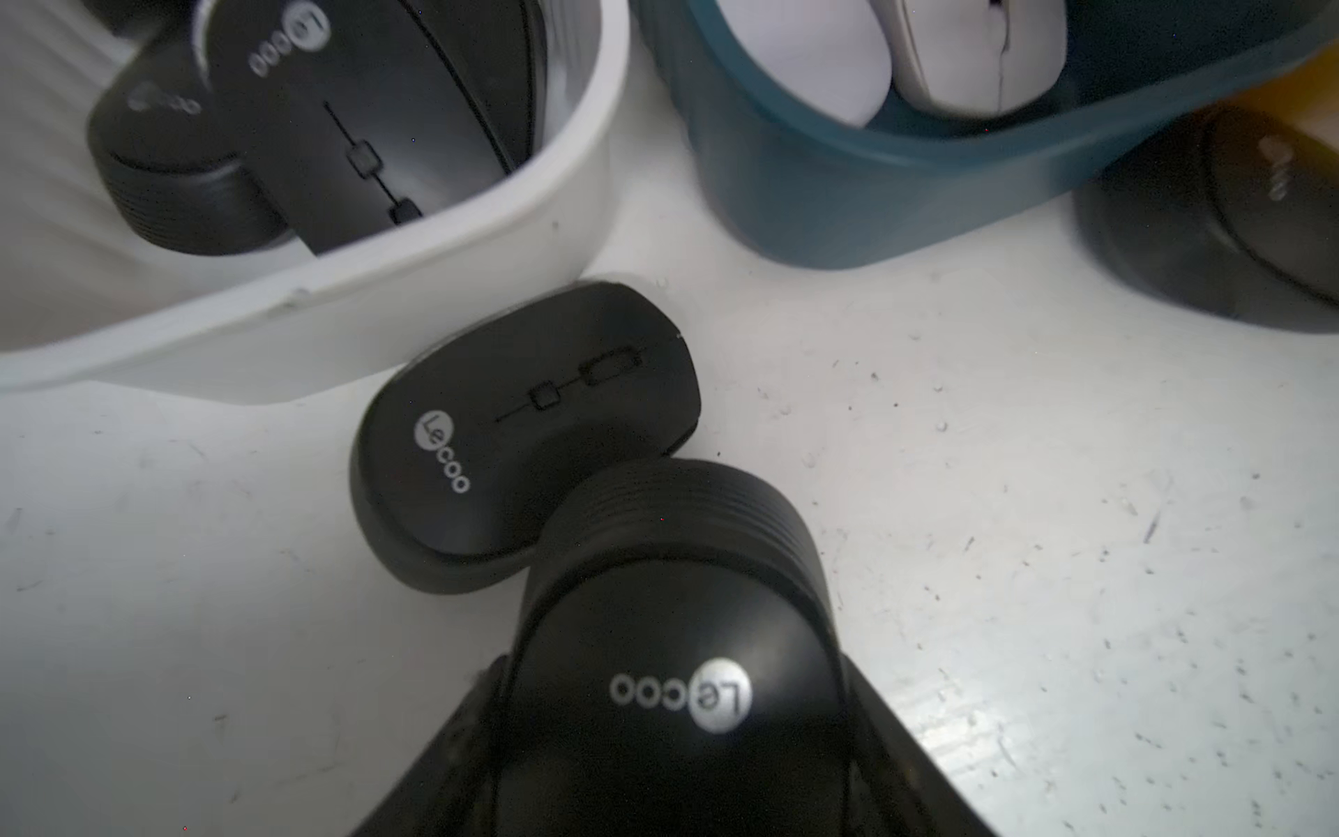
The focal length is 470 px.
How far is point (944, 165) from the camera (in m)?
0.090
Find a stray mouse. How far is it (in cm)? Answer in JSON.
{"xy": [1211, 213], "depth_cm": 13.4}
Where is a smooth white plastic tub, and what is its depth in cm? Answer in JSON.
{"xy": [230, 315], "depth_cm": 8.2}
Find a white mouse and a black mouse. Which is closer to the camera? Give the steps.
White mouse: pixel (978, 54), depth: about 15.2 cm
Black mouse: pixel (560, 390), depth: about 11.8 cm
Comparison: 11.8 < 15.2
Answer: black mouse
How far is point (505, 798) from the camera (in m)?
0.071
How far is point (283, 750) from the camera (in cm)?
12.5
